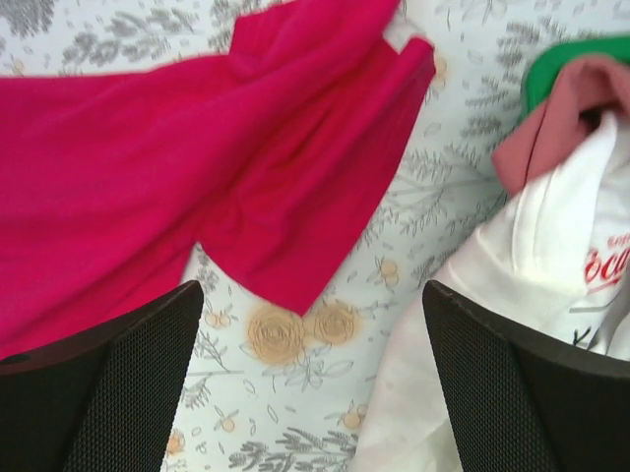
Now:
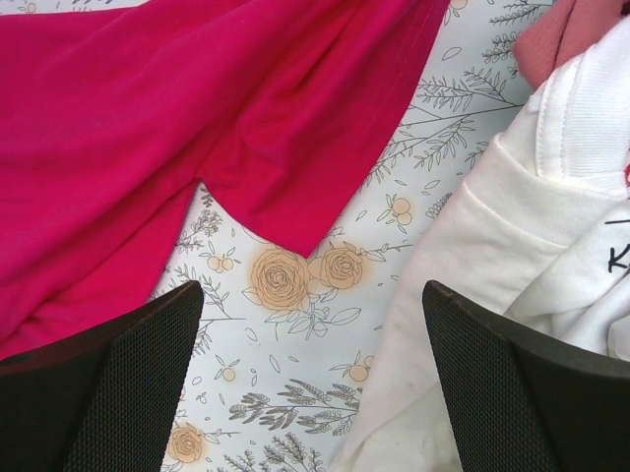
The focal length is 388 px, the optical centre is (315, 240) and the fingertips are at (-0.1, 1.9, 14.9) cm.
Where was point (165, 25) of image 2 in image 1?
[162, 94]
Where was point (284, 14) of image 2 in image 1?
[280, 96]
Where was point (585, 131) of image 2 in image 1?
[552, 238]
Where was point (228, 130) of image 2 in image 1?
[224, 196]
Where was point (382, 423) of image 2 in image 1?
out of view
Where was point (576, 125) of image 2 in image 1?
[545, 232]
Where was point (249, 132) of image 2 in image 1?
[245, 200]
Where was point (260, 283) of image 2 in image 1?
[257, 338]
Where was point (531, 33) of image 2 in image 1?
[506, 147]
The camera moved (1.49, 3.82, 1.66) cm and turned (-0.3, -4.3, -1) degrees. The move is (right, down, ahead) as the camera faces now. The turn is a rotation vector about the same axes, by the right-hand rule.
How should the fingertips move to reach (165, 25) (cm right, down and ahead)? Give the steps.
In image 1: (162, 94)
Lens distortion: small
Without the rotation = (162, 94) rotated by (0.3, 4.3, 1) degrees = (197, 93)
Disparity in y = 93 - 25 = 68 px
Pixels from centre = 93 - 240 = -147 px
Depth = (focal length * move down - pixels from centre * move ahead) / disparity = (388 * 3.82 - (-147) * 1.66) / 68 = (1482.16 - (-244.02)) / 68 = 1726.18 / 68 = 25.4 cm
Right of the camera ~ -9.9 cm
Down from the camera ~ -14.3 cm
Offset = (right, down, depth) - fingertips = (-9.9, -14.3, 25.4) - (-0.1, 1.9, 14.9) = (-9.8, -16.2, 10.5) cm
Between the fingers? no
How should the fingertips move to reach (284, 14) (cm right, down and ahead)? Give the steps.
In image 1: (280, 96)
Lens distortion: small
Without the rotation = (280, 96) rotated by (0.3, 4.3, 1) degrees = (312, 94)
Disparity in y = 94 - 14 = 80 px
Pixels from centre = 94 - 240 = -146 px
Depth = (focal length * move down - pixels from centre * move ahead) / disparity = (388 * 3.82 - (-146) * 1.66) / 80 = (1482.16 - (-242.36)) / 80 = 1724.52 / 80 = 21.6 cm
Right of the camera ~ -1.7 cm
Down from the camera ~ -12.8 cm
Offset = (right, down, depth) - fingertips = (-1.7, -12.8, 21.6) - (-0.1, 1.9, 14.9) = (-1.6, -14.7, 6.7) cm
Between the fingers? no
